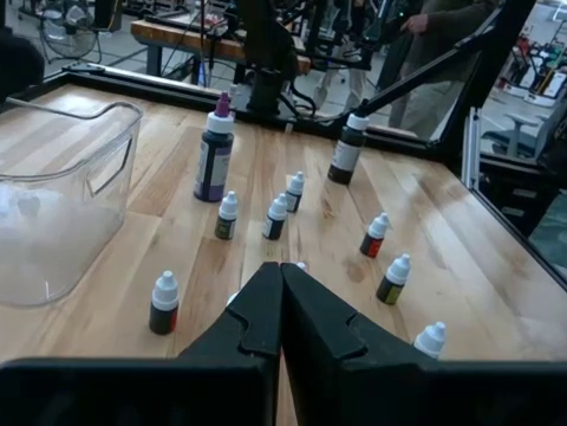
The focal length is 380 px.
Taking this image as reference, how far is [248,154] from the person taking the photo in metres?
0.579

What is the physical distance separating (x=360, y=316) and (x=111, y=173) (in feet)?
0.856

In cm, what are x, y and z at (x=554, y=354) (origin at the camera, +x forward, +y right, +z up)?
(34.5, 23.1, -12.1)

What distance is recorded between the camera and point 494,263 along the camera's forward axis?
1.513 ft

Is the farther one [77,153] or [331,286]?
[77,153]

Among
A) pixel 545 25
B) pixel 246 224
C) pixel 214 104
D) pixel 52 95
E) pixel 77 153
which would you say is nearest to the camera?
pixel 246 224

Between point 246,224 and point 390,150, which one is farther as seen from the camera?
point 390,150

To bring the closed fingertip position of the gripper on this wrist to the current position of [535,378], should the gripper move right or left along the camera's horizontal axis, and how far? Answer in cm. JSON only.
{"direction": "right", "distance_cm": 2.3}

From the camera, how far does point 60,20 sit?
129.56 inches

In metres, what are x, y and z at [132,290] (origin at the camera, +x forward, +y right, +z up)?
(0.285, -0.116, -0.060)

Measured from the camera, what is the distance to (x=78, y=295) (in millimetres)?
266

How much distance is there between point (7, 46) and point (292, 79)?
1.784 ft

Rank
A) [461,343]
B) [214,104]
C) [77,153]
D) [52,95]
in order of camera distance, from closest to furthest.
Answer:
1. [461,343]
2. [77,153]
3. [52,95]
4. [214,104]

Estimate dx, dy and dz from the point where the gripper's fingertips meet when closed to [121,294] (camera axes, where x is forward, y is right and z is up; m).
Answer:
(0.168, -0.123, -0.041)

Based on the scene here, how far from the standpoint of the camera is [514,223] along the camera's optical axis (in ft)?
2.550

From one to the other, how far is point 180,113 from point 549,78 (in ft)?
11.365

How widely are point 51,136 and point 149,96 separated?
25.7cm

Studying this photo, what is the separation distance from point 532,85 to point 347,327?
385.6 centimetres

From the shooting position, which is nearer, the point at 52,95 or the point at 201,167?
the point at 201,167

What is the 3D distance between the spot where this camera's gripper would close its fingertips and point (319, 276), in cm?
25.4

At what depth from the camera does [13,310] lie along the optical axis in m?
0.241

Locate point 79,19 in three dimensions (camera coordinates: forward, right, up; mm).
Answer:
(3292, -1839, 1746)

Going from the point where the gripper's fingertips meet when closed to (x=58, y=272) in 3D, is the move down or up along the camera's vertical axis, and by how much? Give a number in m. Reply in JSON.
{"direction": "down", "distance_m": 0.026}

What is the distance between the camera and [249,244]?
375 millimetres

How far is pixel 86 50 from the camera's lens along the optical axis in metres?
3.390

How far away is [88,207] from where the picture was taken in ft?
0.872

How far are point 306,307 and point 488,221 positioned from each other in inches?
22.25
